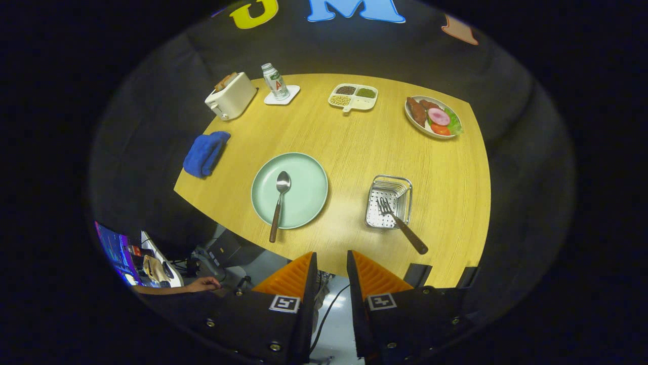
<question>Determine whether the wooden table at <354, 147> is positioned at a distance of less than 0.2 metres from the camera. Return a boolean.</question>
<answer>false</answer>
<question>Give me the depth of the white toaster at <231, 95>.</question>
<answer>45.9 centimetres</answer>
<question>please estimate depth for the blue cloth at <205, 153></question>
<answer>43.7 centimetres</answer>
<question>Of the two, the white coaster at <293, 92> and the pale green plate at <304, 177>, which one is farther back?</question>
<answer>the white coaster</answer>
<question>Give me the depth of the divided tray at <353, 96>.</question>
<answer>48.1 centimetres</answer>
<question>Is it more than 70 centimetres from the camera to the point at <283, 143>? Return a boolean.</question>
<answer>false</answer>
